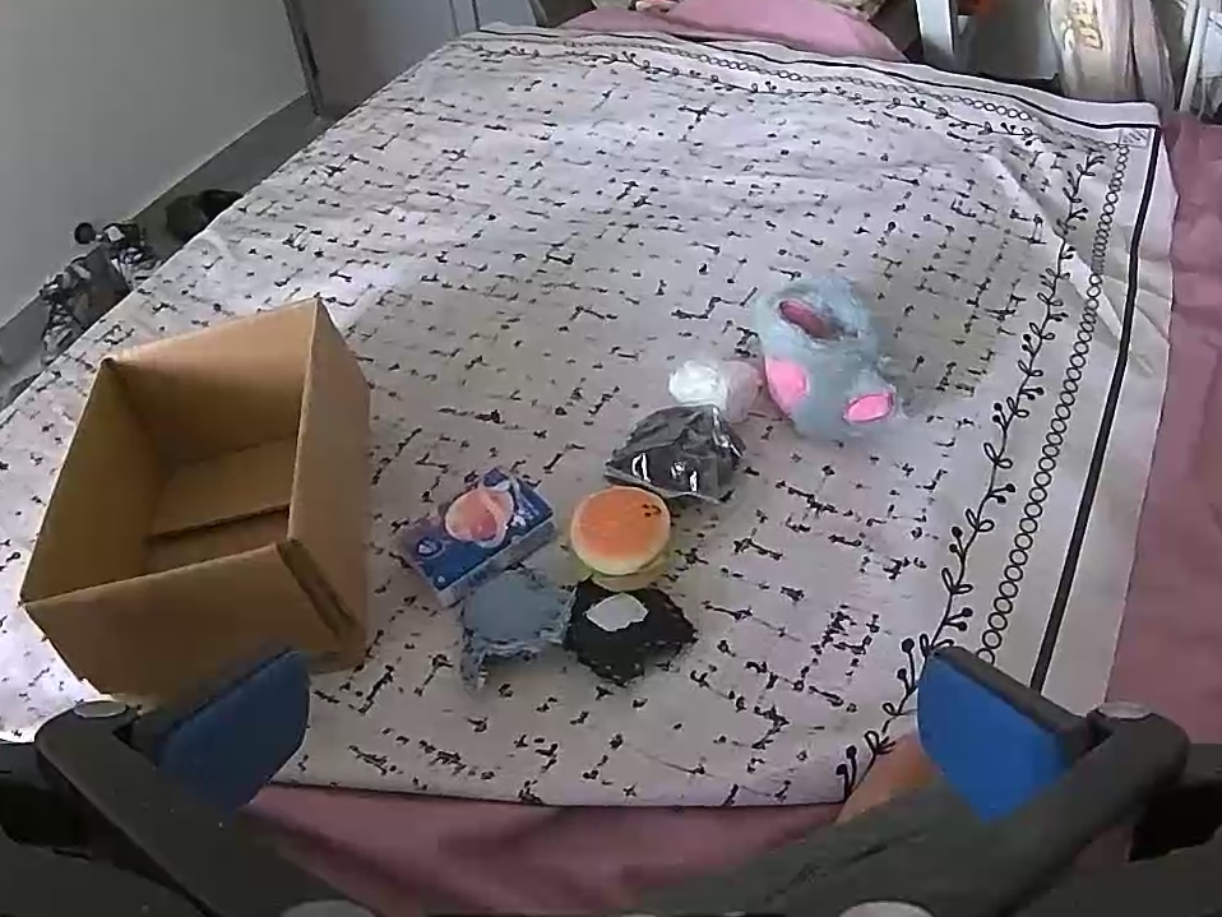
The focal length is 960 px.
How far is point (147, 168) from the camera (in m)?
1.66
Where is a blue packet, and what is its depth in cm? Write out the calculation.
Position in the image: (500, 522)
Edge pixels: (420, 572), (539, 493)
Apparent size = √((539 − 420)² + (572 − 493)²) = 143 px
True size ≈ 7.2 cm
Depth = focal length × true size ÷ apparent size = 960 × 7.2 ÷ 143 = 48.3 cm
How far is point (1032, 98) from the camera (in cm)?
76.8
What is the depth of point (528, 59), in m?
0.94
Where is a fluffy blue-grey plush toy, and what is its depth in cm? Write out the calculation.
Position in the image: (819, 337)
Edge pixels: (798, 281), (845, 438)
Apparent size = √((845 − 798)² + (438 − 281)²) = 164 px
True size ≈ 9.0 cm
Depth = focal length × true size ÷ apparent size = 960 × 9.0 ÷ 164 = 52.7 cm
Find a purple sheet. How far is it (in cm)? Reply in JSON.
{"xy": [1216, 648], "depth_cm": 36.9}
